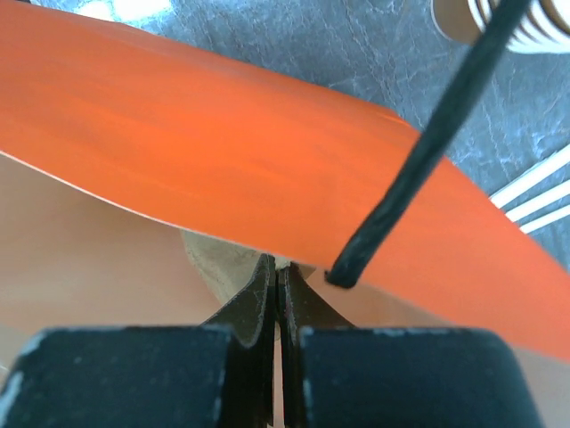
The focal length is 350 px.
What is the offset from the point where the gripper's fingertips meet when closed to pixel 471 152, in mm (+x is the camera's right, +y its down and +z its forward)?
(173, -78, 165)

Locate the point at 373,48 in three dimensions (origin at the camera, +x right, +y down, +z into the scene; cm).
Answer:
(7.4, -13.7, 28.5)

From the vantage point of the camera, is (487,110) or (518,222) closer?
(487,110)

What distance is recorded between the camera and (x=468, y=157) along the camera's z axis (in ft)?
1.04

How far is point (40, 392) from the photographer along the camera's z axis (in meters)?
0.03

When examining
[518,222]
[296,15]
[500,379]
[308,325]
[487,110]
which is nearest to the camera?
[500,379]

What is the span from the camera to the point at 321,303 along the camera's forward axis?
93mm

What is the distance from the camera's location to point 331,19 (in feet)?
0.91

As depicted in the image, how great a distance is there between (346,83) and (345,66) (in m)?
0.01

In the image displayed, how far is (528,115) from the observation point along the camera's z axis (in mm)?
302

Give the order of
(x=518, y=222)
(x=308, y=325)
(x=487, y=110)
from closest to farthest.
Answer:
(x=308, y=325), (x=487, y=110), (x=518, y=222)

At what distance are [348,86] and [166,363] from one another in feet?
0.98

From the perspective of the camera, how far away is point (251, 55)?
0.949 ft

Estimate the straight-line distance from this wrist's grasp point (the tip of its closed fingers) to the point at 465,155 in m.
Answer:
0.25

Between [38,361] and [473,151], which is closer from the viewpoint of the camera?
[38,361]

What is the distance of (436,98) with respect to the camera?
0.978 ft

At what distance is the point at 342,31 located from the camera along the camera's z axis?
0.921 ft

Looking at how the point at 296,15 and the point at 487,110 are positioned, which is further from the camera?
the point at 487,110

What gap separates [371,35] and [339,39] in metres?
0.03

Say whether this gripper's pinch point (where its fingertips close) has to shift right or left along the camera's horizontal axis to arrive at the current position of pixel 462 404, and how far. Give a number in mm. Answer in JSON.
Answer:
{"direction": "right", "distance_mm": 17}

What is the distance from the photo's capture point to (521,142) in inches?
12.23

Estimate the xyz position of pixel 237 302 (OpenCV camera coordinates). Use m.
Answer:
(-0.012, 0.024, 0.094)

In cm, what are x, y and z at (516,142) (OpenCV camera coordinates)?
(21.0, -6.5, 31.1)

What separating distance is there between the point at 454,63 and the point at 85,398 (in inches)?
13.19

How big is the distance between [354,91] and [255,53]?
0.09m

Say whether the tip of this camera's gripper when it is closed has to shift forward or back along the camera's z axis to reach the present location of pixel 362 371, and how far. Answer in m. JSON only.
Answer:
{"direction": "back", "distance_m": 0.117}

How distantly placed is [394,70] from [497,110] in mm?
98
